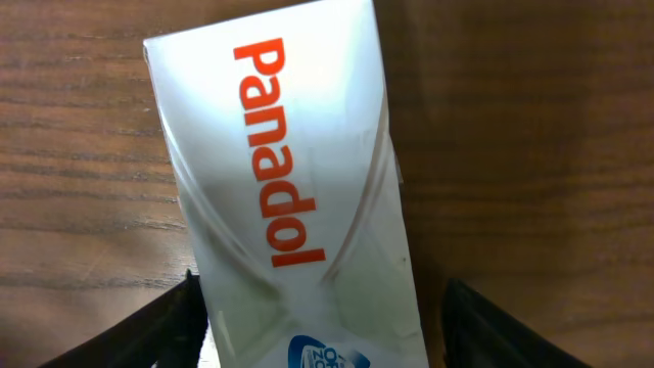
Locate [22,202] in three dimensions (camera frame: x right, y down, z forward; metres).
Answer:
(-0.093, 0.006, 0.101)

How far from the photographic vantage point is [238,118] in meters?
0.07

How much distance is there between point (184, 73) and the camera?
6.8 centimetres

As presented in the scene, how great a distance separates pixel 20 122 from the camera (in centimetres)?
10.0

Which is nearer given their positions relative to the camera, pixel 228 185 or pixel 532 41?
pixel 228 185

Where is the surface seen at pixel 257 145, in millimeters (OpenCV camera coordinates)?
(-14, -8, 67)

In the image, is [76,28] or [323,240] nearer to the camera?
[323,240]

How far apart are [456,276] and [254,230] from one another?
0.207ft

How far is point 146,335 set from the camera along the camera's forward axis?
0.06 m

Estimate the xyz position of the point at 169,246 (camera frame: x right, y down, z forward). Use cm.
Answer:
(-4.7, 1.9, 10.0)

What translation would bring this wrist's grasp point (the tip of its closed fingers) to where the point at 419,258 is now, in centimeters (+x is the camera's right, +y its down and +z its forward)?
(2.8, -1.3, 0.3)

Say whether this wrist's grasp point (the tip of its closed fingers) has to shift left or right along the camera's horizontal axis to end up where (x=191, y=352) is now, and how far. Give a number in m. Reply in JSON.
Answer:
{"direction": "left", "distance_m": 0.034}

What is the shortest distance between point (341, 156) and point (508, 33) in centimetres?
6.7

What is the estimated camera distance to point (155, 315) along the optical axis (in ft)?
0.23

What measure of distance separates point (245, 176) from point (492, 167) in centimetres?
7.0

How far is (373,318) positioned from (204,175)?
0.05 meters

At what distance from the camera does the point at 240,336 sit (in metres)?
0.07

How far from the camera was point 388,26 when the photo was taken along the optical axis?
3.70 inches

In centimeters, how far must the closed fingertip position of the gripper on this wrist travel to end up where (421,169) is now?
4.8

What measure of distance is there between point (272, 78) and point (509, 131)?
70 millimetres

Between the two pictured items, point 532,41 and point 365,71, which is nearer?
point 365,71

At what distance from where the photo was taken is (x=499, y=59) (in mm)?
94

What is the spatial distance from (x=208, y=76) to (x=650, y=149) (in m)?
0.12

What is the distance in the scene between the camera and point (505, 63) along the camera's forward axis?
0.307 ft
